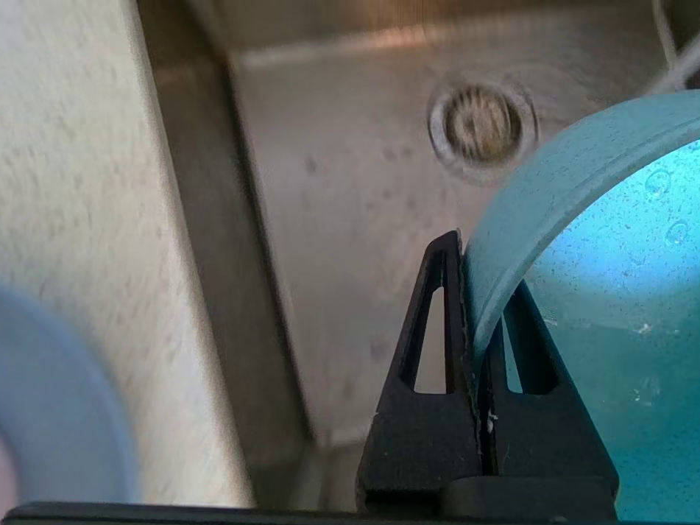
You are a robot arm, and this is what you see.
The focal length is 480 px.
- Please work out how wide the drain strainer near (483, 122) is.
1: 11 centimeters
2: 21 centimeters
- 1: 11 centimeters
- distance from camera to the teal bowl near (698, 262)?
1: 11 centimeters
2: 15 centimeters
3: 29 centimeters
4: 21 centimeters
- 2: 15 centimeters
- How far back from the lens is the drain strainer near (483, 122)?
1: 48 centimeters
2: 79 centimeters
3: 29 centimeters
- 1: 48 centimeters
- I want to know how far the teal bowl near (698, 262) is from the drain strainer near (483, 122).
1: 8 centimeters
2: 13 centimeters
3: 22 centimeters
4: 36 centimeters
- 4: 36 centimeters
